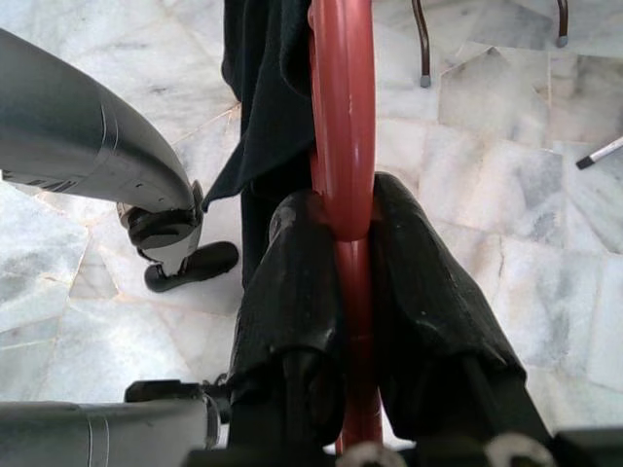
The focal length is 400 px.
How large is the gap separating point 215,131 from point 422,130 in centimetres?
50.6

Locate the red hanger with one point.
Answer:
[342, 117]

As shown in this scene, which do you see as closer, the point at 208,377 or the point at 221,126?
the point at 208,377

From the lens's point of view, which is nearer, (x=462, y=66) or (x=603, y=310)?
(x=603, y=310)

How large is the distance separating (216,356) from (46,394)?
308 mm

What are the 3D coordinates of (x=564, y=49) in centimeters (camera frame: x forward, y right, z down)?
(110.5, 70.4, -50.9)

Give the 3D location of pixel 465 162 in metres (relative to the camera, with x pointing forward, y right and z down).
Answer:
(0.946, 0.365, -0.160)

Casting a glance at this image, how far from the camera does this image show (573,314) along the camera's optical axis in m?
0.841

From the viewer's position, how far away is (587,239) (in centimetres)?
90.4

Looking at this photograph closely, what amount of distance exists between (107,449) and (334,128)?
0.972 feet

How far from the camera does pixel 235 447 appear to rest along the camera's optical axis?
0.061 m

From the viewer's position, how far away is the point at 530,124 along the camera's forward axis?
1002 mm

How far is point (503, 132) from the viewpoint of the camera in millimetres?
985

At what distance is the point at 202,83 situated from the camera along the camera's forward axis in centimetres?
99.4

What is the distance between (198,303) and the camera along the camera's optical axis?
79.1 centimetres

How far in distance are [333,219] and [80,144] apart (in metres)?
0.278

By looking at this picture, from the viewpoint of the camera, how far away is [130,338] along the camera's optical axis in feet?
2.478

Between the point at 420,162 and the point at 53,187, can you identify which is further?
the point at 420,162
